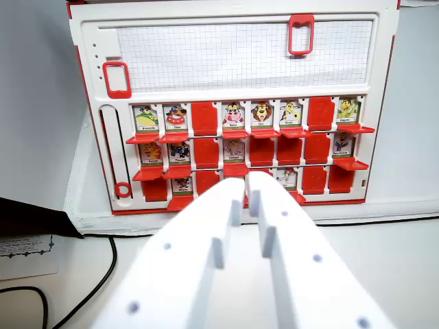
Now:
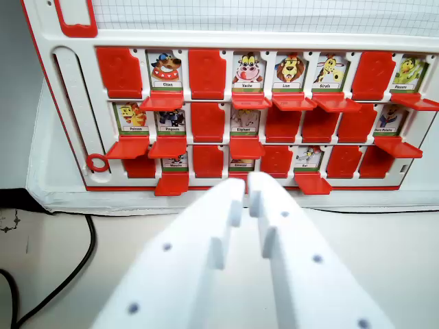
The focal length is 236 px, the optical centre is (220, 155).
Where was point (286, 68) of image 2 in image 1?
[259, 111]
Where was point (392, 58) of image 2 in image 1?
[332, 100]
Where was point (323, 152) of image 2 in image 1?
[296, 173]
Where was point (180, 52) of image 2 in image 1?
[186, 104]
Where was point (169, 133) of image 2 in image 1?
[177, 163]
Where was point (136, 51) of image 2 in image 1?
[156, 105]
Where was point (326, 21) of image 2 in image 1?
[281, 80]
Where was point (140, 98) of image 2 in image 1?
[158, 137]
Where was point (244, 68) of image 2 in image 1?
[230, 113]
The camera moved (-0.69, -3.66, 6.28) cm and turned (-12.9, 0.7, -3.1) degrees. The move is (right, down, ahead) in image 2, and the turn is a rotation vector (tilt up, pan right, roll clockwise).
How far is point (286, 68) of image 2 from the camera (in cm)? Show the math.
In image 1: (259, 111)
Lens distortion: small
Without the rotation = (259, 111) rotated by (12.9, -0.7, 3.1) degrees = (263, 55)
Shift in x = 263 - 286 = -23 px
Pixels from centre = 263 - 220 = 43 px
Depth = (focal length * move right - pixels from centre * move ahead) / shift = (236 * (-0.69) - 43 * 6.28) / (-23) = (-162.84 - 270.04) / (-23) = -432.88 / (-23) = 18.8 cm
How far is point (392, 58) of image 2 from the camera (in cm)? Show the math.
In image 1: (332, 100)
Lens distortion: small
Without the rotation = (332, 100) rotated by (12.9, -0.7, 3.1) degrees = (342, 47)
Shift in x = 342 - 392 = -50 px
Pixels from centre = 342 - 220 = 122 px
Depth = (focal length * move right - pixels from centre * move ahead) / shift = (236 * (-0.69) - 122 * 6.28) / (-50) = (-162.84 - 766.16) / (-50) = -929 / (-50) = 18.6 cm
